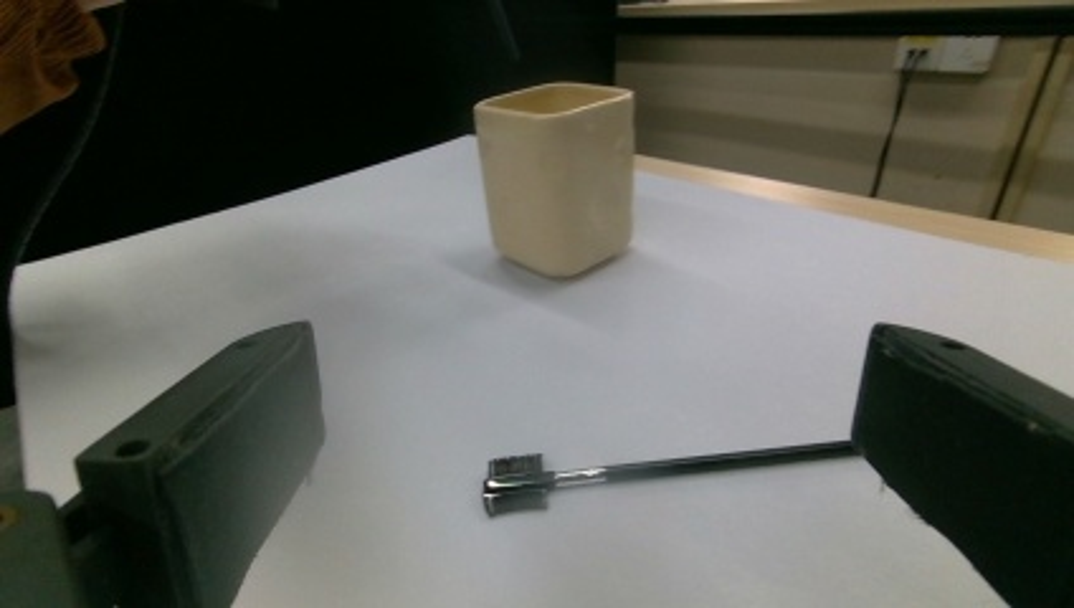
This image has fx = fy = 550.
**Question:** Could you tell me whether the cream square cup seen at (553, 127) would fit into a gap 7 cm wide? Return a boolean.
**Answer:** false

